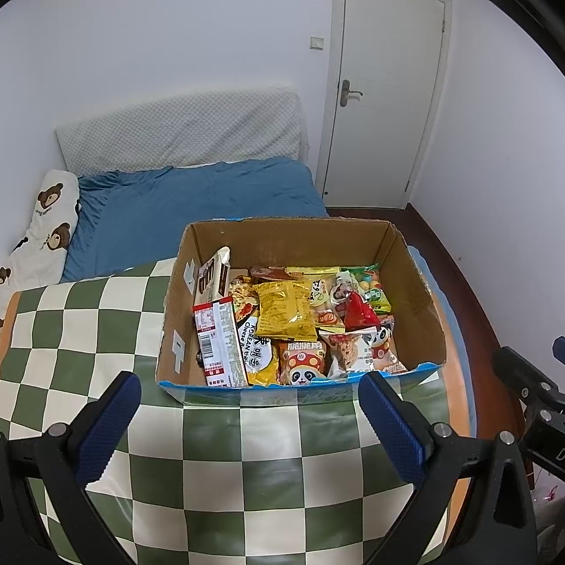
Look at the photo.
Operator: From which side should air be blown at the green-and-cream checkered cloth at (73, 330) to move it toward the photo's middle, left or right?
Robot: Left
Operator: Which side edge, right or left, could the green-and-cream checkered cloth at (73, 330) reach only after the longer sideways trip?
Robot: Right
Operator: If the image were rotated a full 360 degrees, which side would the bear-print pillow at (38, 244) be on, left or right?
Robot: Left
